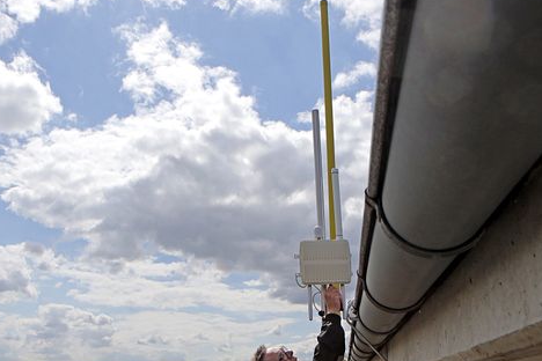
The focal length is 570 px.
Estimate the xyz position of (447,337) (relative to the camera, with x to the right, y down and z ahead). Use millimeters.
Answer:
(623, 560, 2073)

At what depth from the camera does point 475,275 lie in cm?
169

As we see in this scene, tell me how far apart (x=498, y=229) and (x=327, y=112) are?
4.07 m

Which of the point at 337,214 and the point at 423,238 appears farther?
the point at 337,214

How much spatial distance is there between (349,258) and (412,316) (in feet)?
1.36

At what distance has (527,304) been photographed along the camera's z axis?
1257 millimetres

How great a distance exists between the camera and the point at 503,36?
0.79 metres

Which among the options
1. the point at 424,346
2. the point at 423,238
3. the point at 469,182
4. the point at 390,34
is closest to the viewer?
the point at 390,34

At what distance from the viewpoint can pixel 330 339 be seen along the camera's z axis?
10.2ft

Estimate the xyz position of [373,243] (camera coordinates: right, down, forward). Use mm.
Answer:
(310, 195, 1781)

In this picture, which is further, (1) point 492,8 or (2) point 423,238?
(2) point 423,238

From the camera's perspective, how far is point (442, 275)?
195 centimetres

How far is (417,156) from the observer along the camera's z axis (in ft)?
3.56

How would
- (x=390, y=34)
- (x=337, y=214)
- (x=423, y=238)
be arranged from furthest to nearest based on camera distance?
(x=337, y=214), (x=423, y=238), (x=390, y=34)

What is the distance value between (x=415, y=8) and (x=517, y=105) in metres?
0.22

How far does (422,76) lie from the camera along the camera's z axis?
0.92 metres

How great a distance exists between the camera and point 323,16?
5.54 meters

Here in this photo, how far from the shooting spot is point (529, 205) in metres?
1.31

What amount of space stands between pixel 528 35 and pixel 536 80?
10 cm

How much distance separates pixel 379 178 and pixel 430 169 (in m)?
0.29

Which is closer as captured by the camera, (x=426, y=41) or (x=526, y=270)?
(x=426, y=41)

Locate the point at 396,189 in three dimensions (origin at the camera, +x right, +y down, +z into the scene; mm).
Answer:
(268, 21, 1265)

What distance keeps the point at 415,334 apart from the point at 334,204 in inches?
83.3
